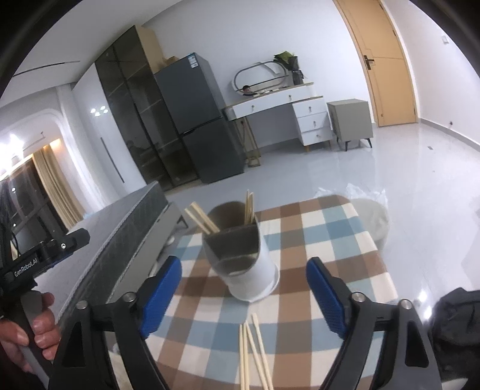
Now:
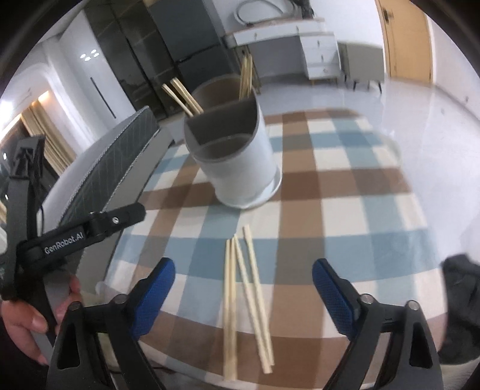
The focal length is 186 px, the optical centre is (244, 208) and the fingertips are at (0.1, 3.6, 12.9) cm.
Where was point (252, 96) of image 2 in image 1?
[254, 222]
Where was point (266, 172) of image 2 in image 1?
[268, 276]
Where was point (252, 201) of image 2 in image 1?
[257, 296]
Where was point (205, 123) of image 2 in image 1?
[220, 242]
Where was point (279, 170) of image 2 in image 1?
[278, 269]
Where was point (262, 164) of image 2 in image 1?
[264, 273]
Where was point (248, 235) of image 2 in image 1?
[256, 321]
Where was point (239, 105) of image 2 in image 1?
[245, 230]
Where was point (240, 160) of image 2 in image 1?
[248, 275]
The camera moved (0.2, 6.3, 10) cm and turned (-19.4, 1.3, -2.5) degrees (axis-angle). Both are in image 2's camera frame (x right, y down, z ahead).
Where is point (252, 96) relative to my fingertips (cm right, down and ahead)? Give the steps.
Same point in image 1: (254, 222)
Lens distortion: too large to triangulate
Depth by eye ≈ 21.0 cm
Right of the camera ≈ 1.0 cm
Down from the camera ≈ -14.7 cm
From the fingertips = (right, down, depth) − fingertips = (1.0, -14.7, 21.0) − (0.1, 3.6, 12.9) = (0.9, -18.3, 8.1) cm
Between the fingers? no
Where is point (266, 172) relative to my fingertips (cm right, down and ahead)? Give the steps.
Same point in image 1: (268, 276)
Lens distortion: too large to triangulate
Depth by eye ≈ 25.6 cm
Right of the camera ≈ 3.1 cm
Down from the camera ≈ -5.1 cm
From the fingertips = (right, down, depth) − fingertips = (3.1, -5.1, 25.6) − (0.1, 3.6, 12.9) = (3.0, -8.7, 12.7) cm
Between the fingers? no
